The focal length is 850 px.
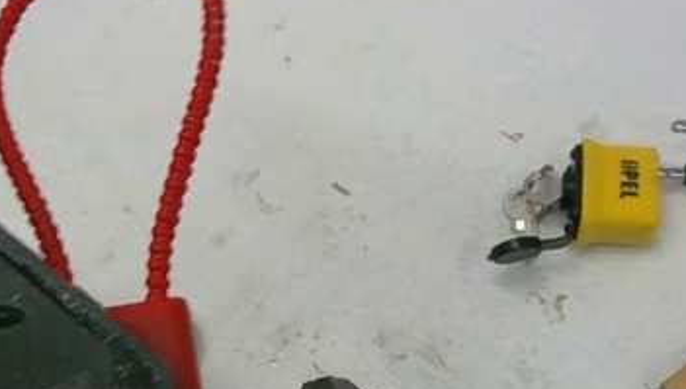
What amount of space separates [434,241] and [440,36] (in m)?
0.129

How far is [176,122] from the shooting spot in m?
0.508

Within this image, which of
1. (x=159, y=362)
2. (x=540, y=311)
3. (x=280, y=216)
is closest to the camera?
(x=159, y=362)

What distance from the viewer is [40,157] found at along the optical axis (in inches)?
20.23

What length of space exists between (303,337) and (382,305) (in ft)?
0.137

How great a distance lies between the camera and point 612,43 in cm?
47.9

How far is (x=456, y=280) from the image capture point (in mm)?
426

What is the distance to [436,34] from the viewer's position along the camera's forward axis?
50.4 cm

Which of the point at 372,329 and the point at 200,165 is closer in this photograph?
the point at 372,329

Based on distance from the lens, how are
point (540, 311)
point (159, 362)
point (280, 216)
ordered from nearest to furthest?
point (159, 362) → point (540, 311) → point (280, 216)

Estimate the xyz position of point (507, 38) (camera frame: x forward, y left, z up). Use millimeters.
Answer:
(494, -87, 84)

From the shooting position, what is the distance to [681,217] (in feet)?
1.390

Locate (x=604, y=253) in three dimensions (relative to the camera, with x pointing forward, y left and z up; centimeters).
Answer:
(42.1, -12.2, -2.9)

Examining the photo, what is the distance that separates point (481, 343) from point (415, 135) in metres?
0.123

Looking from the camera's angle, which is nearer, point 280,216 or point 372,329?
point 372,329

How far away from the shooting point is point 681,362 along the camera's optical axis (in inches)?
15.34

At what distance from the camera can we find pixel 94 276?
463 mm

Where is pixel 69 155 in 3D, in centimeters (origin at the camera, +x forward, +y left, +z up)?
(50.9, 16.8, 2.4)

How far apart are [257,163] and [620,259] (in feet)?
0.640

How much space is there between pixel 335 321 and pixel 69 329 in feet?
0.896

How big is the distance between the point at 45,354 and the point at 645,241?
0.326 metres

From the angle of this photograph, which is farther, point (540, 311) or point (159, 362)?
point (540, 311)

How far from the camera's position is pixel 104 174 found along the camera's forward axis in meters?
0.497
